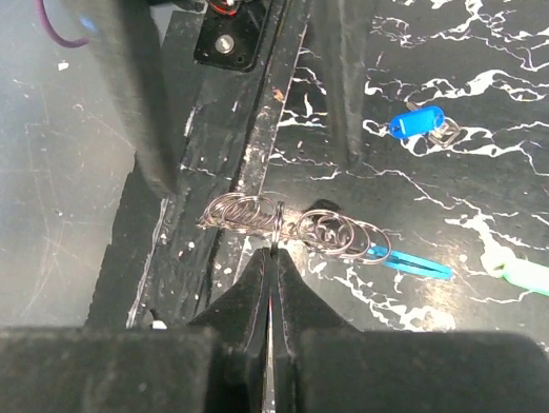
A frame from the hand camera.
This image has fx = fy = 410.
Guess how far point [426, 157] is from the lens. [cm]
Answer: I'd estimate 37.4 cm.
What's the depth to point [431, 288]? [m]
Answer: Somewhere near 0.361 m.
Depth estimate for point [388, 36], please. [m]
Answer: About 0.395 m.
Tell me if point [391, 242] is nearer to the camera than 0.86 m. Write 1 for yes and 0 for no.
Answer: 1
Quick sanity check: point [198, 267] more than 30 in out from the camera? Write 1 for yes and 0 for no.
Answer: 0
